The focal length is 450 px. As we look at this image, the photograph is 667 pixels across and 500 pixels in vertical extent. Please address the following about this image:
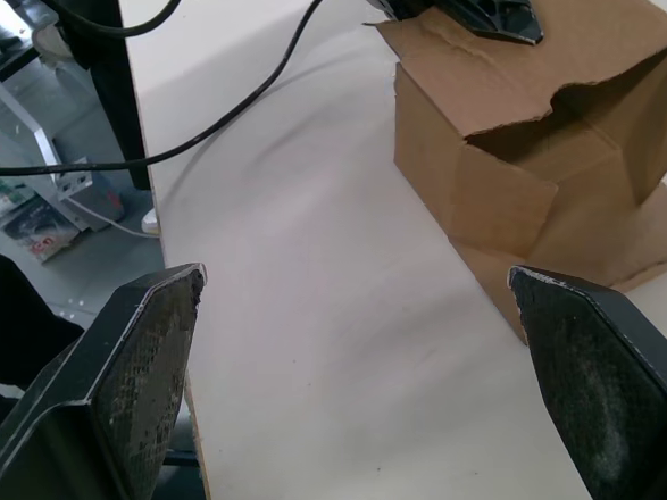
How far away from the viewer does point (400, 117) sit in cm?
21.3

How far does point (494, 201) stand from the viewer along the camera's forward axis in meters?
0.183

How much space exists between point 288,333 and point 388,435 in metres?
0.067

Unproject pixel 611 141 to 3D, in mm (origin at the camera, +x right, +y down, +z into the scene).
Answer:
(134, -52, 214)

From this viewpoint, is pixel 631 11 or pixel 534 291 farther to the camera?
pixel 631 11

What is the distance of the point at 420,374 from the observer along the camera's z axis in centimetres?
18.4

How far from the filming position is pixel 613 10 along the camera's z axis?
0.175 meters

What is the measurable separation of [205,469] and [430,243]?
0.470 feet

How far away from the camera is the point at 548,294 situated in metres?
0.087

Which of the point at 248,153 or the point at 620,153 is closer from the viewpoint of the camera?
the point at 620,153

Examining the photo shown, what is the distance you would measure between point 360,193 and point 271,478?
0.148 metres

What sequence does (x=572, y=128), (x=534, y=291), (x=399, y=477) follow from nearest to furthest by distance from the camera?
(x=534, y=291) → (x=399, y=477) → (x=572, y=128)

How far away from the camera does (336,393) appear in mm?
189

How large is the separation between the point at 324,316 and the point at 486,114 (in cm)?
11.2

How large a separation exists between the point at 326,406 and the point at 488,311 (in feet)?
0.262

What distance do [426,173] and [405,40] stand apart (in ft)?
0.196

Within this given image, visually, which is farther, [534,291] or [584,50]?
[584,50]

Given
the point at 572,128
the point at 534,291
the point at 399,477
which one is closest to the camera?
the point at 534,291

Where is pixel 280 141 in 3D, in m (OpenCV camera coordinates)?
(-0.034, -0.070, 0.292)

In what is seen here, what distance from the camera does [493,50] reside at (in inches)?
7.16

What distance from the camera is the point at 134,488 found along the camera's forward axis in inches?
2.66

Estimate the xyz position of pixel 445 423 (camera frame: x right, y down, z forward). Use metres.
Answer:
(0.043, 0.067, 0.170)

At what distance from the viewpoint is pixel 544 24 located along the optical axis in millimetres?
182
